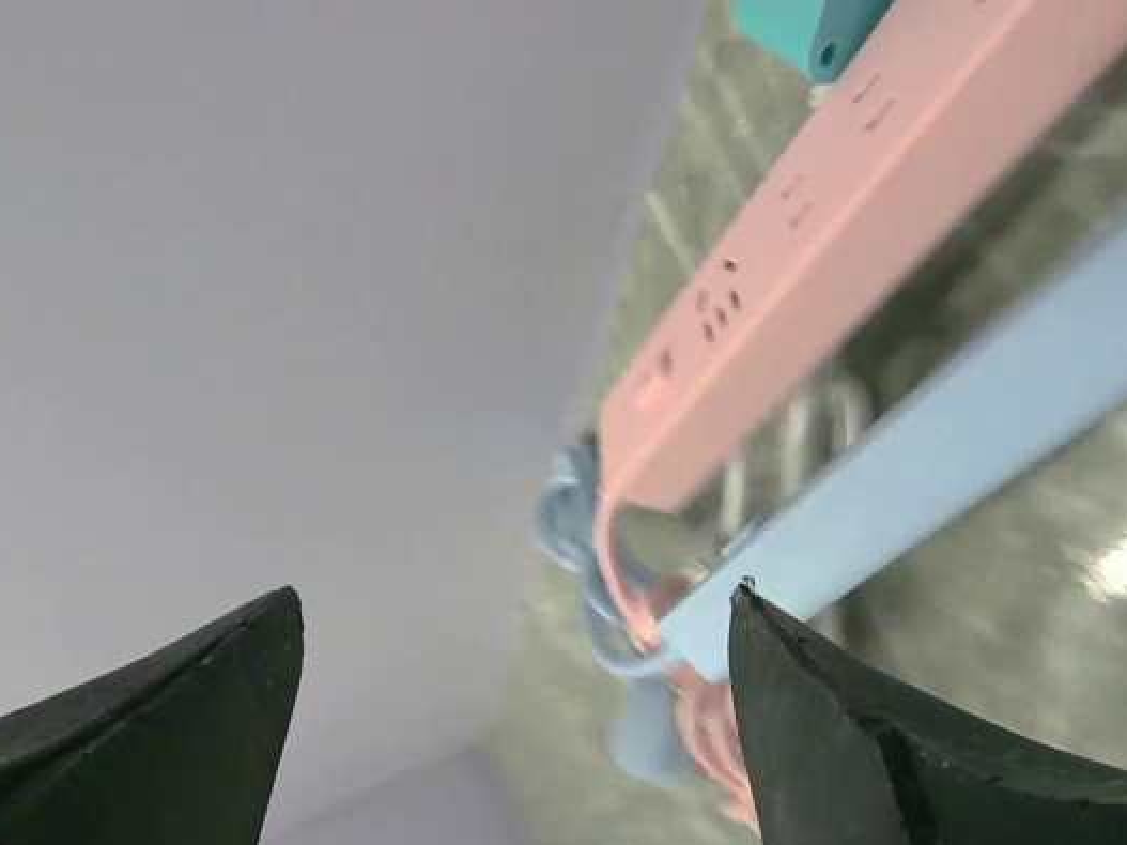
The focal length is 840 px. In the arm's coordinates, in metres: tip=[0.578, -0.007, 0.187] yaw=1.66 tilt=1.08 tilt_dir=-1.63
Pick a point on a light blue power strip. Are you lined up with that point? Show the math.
Light blue power strip: at (1119, 319)
Spot straight below the gripper: (1021, 405)
Gap right in the picture ≈ 0.006 m
Gap up in the picture ≈ 0.023 m
Picture right, in the arm's axes = (cos(yaw), sin(yaw)) = (cos(1.66), sin(1.66)) = (-0.089, 0.996)
Picture up, in the arm's axes = (-sin(yaw), cos(yaw)) = (-0.996, -0.089)
Move = gap right · picture right + gap up · picture up = 0.006 · (-0.089, 0.996) + 0.023 · (-0.996, -0.089) = (-0.023, 0.004) m
New position = tip + move = (0.578, -0.007) + (-0.023, 0.004) = (0.555, -0.003) m
Distance to move = √((-0.023)² + 0.004²) = 0.023 m
Lined up (within 0.02 m)? 0.023 ≥ 0.02, so no
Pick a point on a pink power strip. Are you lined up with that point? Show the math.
Pink power strip: at (959, 84)
Spot straight below the gripper: (1021, 405)
Gap right in the picture ≈ -0.031 m
Gap up in the picture ≈ 0.064 m
Picture right, in the arm's axes = (cos(yaw), sin(yaw)) = (cos(1.66), sin(1.66)) = (-0.089, 0.996)
Picture up, in the arm's axes = (-sin(yaw), cos(yaw)) = (-0.996, -0.089)
Move = gap right · picture right + gap up · picture up = -0.031 · (-0.089, 0.996) + 0.064 · (-0.996, -0.089) = (-0.061, -0.037) m
New position = tip + move = (0.578, -0.007) + (-0.061, -0.037) = (0.517, -0.044) m
Distance to move = √((-0.061)² + (-0.037)²) = 0.071 m
Lined up (within 0.02 m)? 0.071 ≥ 0.02, so no
